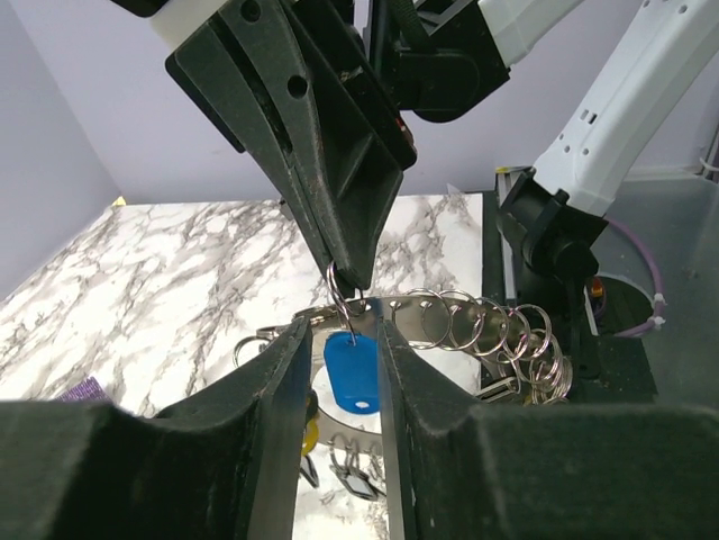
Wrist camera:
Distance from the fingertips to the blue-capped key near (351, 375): 24 mm.
